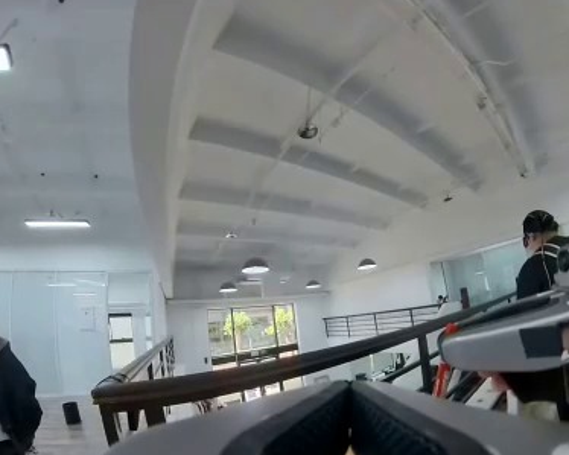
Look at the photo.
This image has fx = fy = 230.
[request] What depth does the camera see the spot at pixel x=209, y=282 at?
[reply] ~5.90 m
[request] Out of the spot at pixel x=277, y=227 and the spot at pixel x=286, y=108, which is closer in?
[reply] The spot at pixel x=286, y=108
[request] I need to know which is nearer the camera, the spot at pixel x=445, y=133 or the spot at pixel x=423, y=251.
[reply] The spot at pixel x=445, y=133
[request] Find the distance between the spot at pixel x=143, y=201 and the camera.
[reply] ~1.76 m
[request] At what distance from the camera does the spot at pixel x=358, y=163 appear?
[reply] ~3.74 m
